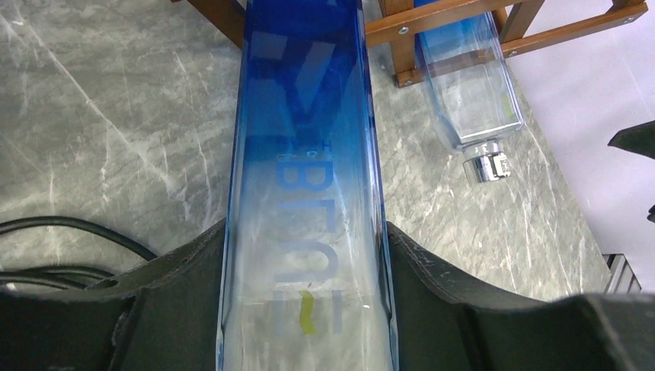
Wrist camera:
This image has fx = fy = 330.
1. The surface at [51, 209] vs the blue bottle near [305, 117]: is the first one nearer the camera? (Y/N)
N
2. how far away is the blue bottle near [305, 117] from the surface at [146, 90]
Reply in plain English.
Looks like 5.7 in.
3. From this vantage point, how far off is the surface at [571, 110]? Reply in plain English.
It's about 20.2 in away.
